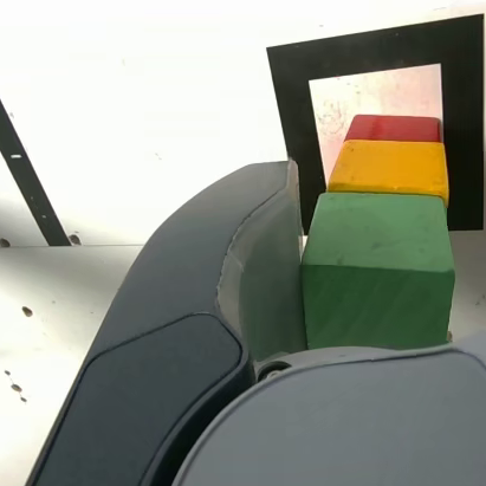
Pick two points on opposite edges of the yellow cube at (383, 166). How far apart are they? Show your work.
True span ≈ 3.9 cm
Endpoints: (337, 161), (446, 174)
Span in pixels = √((446 − 337)² + (174 − 161)²) = 110 px
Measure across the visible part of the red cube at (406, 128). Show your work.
True span ≈ 4.0 cm
Endpoints: (350, 127), (440, 129)
Span in pixels = √((440 − 350)² + (129 − 127)²) = 90 px
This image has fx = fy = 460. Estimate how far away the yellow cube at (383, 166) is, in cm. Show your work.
Distance from the camera = focal length × true span / span in pixels = 460 × 3.9 / 110 = 16.3 cm
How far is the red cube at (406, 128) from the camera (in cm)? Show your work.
Distance from the camera = focal length × true span / span in pixels = 460 × 4.0 / 90 = 20.4 cm
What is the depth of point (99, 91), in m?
0.25
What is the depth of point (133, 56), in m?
0.24
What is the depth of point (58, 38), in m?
0.24
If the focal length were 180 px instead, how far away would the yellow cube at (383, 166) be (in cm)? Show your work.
Distance from the camera = focal length × true span / span in pixels = 180 × 3.9 / 110 = 6.4 cm
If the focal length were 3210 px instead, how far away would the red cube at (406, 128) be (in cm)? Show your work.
Distance from the camera = focal length × true span / span in pixels = 3210 × 4.0 / 90 = 142.7 cm
